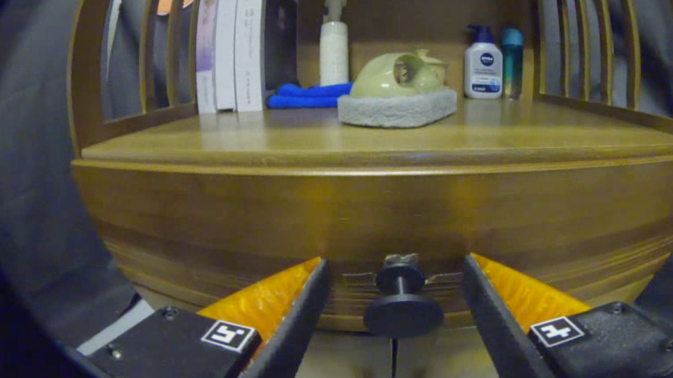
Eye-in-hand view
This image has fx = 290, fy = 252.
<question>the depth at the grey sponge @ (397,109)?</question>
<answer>0.176 meters.</answer>
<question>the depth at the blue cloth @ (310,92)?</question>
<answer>0.331 meters.</answer>
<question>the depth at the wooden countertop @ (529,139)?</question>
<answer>0.130 meters.</answer>
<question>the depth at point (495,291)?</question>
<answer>0.099 meters.</answer>
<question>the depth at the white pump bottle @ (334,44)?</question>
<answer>0.376 meters.</answer>
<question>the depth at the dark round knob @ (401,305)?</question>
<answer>0.112 meters.</answer>
